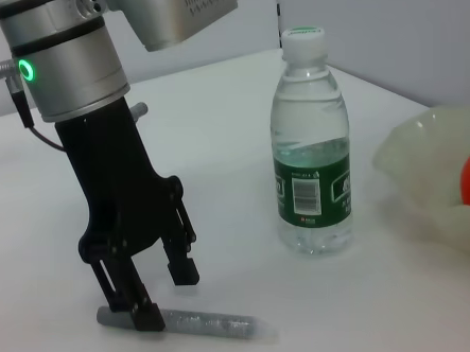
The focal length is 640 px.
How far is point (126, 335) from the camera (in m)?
0.451
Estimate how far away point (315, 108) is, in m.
0.468
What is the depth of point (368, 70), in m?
0.848
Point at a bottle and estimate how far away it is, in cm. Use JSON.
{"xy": [309, 117], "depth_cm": 47.0}
